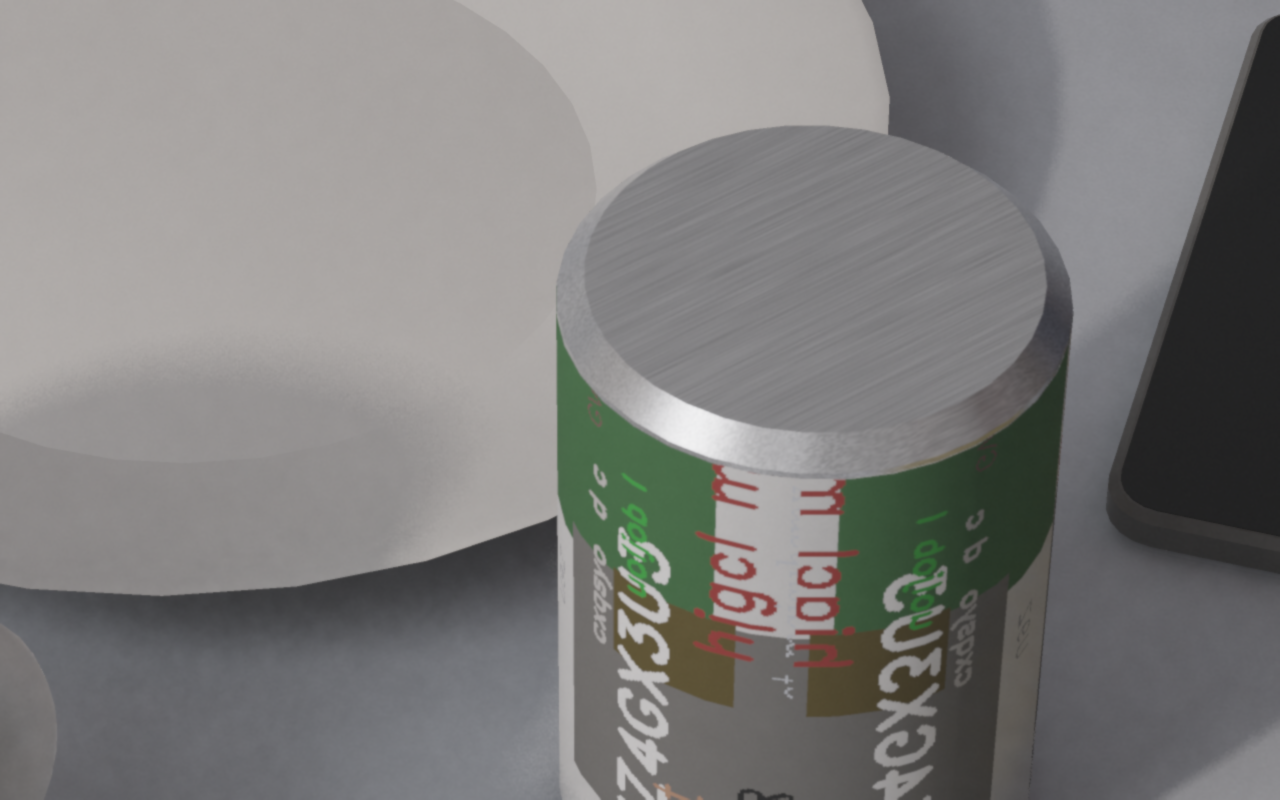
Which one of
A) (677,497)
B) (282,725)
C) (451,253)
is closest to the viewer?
(677,497)

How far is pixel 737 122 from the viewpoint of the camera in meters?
0.862

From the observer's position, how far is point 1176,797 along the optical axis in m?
0.762

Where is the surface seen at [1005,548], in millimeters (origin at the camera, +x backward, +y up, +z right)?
(-690, -21, 52)

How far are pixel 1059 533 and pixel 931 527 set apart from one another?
0.134 metres

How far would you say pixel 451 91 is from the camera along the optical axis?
2.896 feet

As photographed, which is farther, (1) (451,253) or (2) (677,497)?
(1) (451,253)

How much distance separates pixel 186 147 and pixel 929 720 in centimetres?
22.8

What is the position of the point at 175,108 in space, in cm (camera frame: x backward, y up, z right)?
(-87.9, 5.3, -8.5)

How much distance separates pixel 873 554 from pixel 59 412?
0.644ft

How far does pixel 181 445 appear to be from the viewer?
2.670 feet

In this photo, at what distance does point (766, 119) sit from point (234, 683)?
0.500 ft

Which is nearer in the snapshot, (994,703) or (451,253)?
(994,703)

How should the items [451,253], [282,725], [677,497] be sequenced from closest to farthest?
[677,497] → [282,725] → [451,253]

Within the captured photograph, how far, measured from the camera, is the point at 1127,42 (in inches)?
35.46

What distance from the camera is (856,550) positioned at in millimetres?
674

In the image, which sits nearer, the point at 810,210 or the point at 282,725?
the point at 810,210

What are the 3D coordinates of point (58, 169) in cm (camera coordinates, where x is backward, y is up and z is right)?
(-86.6, 4.1, -10.4)

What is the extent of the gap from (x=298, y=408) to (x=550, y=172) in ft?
0.246

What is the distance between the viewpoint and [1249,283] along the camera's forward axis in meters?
0.839

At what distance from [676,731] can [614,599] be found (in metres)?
0.023

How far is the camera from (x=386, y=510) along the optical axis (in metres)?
0.786

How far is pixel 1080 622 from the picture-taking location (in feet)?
2.593
